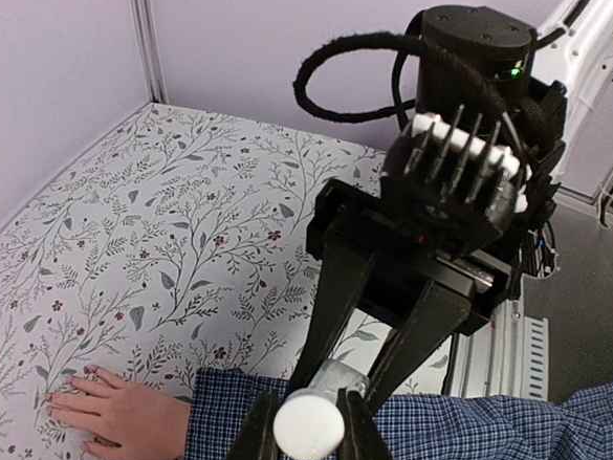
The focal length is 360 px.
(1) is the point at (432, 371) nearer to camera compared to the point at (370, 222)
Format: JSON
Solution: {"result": false}
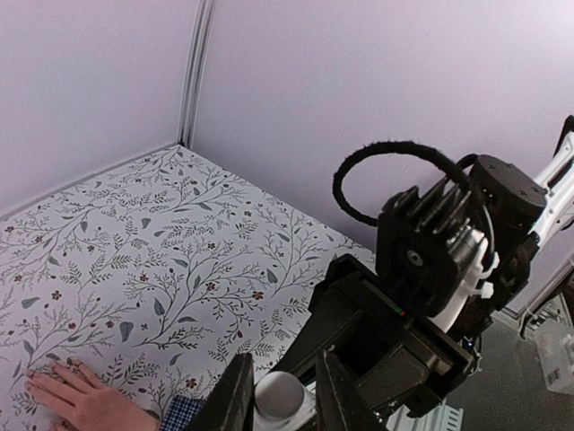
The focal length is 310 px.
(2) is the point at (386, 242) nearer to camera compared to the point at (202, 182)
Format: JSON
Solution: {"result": true}
